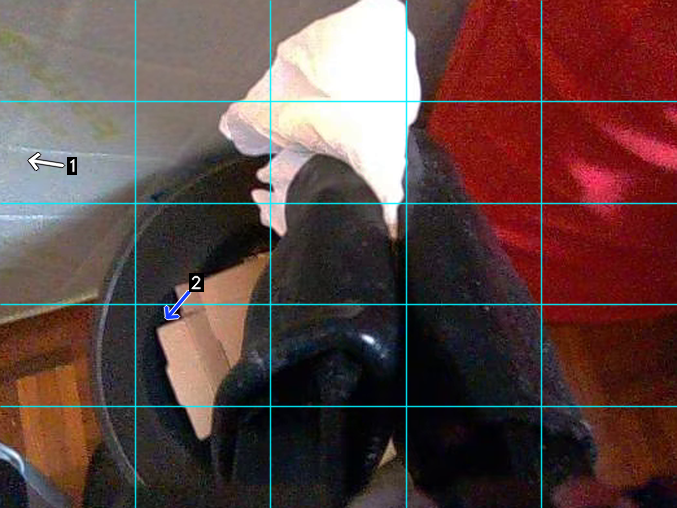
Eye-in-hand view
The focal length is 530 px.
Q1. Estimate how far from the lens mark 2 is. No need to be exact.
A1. ~45 centimeters

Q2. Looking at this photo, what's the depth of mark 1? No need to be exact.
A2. ~33 centimeters

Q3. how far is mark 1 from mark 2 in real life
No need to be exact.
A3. ~17 centimeters

